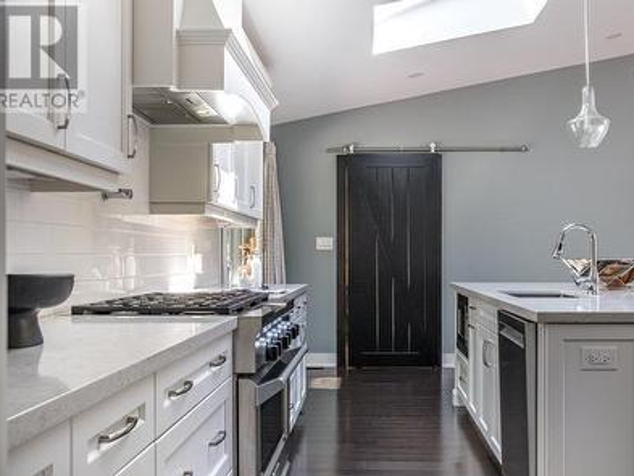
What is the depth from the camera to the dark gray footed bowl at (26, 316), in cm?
120.6
